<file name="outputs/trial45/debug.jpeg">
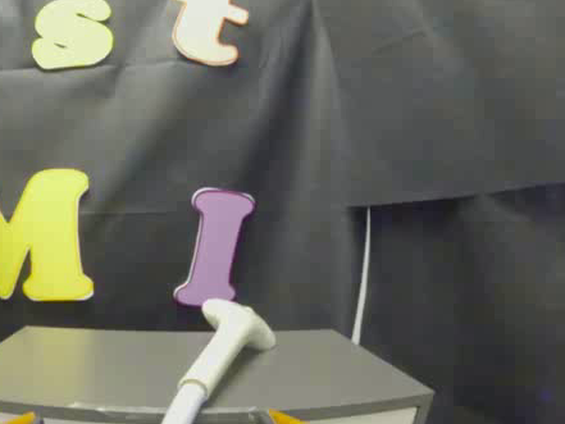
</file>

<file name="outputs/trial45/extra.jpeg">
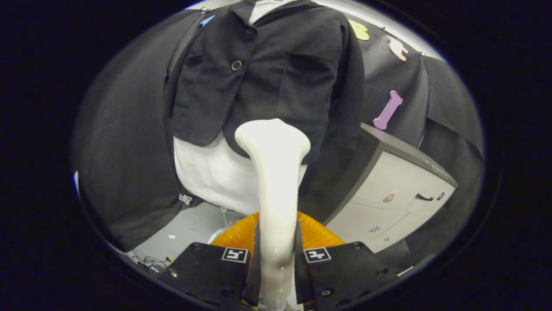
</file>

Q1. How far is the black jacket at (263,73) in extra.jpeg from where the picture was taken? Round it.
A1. 20 centimetres

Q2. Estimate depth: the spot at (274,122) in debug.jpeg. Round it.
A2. 95 centimetres

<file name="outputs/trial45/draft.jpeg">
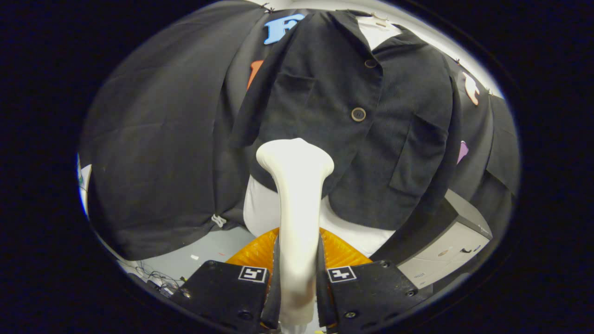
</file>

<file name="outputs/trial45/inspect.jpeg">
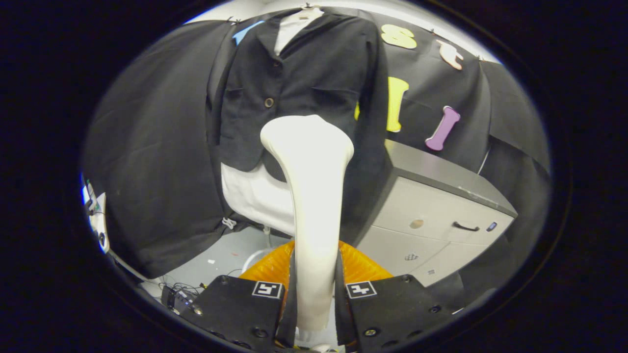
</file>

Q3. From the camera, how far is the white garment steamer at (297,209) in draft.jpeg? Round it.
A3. 12 centimetres

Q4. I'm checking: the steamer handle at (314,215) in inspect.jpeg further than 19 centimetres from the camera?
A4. No

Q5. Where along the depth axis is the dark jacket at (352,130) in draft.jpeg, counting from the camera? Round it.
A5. 22 centimetres

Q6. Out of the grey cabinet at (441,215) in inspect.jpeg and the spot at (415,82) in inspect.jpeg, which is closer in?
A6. The grey cabinet at (441,215) in inspect.jpeg

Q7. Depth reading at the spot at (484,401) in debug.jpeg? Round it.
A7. 60 centimetres

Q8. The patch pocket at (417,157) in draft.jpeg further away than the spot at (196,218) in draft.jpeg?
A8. No

